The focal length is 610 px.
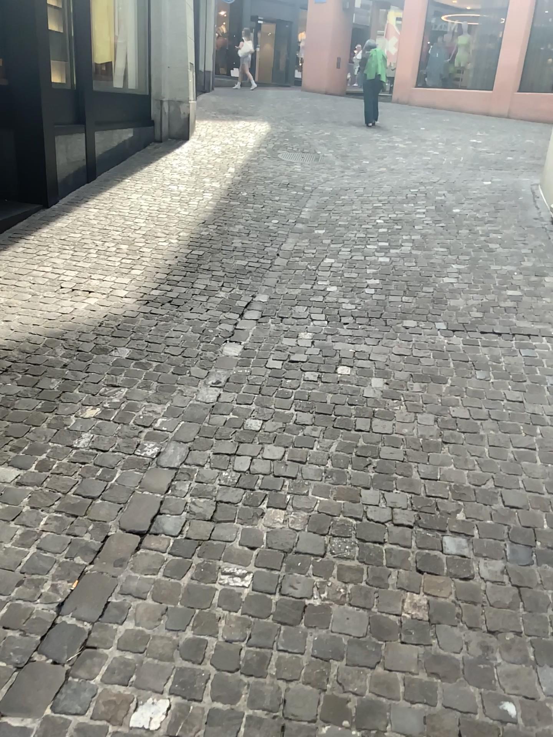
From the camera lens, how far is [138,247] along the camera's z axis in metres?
4.94

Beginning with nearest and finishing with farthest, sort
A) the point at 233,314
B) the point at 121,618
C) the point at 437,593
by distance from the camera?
1. the point at 121,618
2. the point at 437,593
3. the point at 233,314

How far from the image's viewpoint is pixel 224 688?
5.42 feet

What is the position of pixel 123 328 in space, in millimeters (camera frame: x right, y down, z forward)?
(-913, -194, 3684)

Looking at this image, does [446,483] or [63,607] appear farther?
[446,483]

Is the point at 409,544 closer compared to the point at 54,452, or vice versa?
the point at 409,544

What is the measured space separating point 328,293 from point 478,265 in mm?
1315

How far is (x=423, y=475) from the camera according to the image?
2.53 meters

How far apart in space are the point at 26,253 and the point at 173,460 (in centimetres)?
288

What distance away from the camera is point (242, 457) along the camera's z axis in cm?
263

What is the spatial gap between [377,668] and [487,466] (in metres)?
1.13

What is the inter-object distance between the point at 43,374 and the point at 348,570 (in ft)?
6.29

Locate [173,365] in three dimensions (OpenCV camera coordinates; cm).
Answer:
(-56, 3, 332)

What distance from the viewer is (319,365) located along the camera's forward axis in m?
3.37

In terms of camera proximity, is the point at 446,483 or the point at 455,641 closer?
the point at 455,641

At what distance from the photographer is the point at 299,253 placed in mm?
4973

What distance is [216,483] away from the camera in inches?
97.2

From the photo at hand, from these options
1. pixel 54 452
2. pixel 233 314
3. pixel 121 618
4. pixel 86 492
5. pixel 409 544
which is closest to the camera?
pixel 121 618

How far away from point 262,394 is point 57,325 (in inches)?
55.6

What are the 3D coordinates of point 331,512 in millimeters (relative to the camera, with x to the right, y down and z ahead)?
(212, 577, 2320)

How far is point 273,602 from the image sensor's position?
6.35ft

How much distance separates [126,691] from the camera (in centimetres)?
164

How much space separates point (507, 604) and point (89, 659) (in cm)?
129
